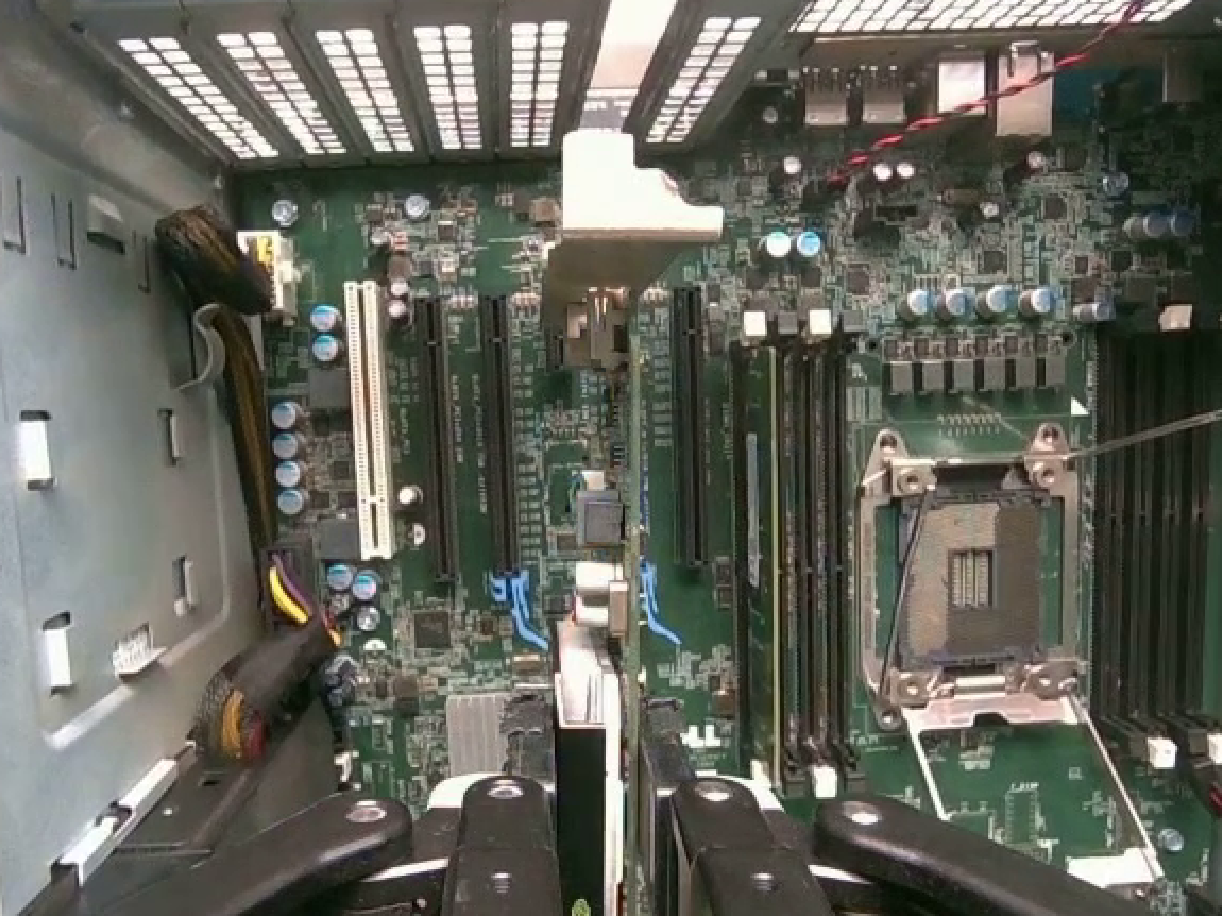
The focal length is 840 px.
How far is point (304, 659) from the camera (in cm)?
21.9
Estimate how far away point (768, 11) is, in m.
0.173
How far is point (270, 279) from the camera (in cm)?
22.7
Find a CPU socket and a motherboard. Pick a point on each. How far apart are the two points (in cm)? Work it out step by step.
CPU socket: pixel (972, 581), depth ≈ 28.2 cm
Motherboard: pixel (464, 668), depth ≈ 27.9 cm
Gap across the image ≈ 17.4 cm
Depth gap = 28.2 - 27.9 = 0.3 cm
Distance = √(gap across the image² + depth gap²) = √(17.4² + 0.3²) = 17.4 cm
